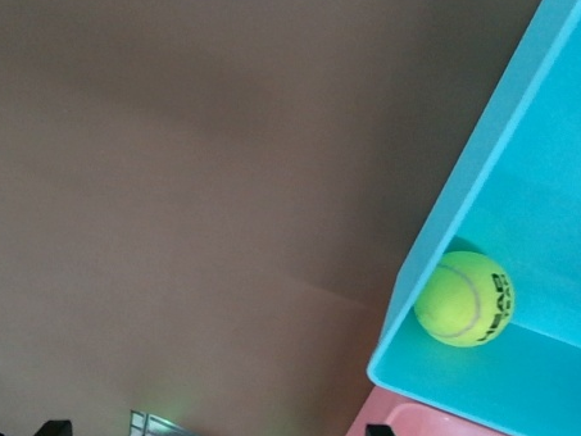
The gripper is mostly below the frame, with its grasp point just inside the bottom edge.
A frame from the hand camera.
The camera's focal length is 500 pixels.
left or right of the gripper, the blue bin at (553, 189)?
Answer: right
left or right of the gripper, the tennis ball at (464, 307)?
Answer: right
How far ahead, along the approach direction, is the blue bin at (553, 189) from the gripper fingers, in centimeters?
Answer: 16.2
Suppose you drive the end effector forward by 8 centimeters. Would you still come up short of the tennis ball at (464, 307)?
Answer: Yes.
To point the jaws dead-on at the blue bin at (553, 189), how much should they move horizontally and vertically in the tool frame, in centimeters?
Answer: right by 20.4; up by 8.4
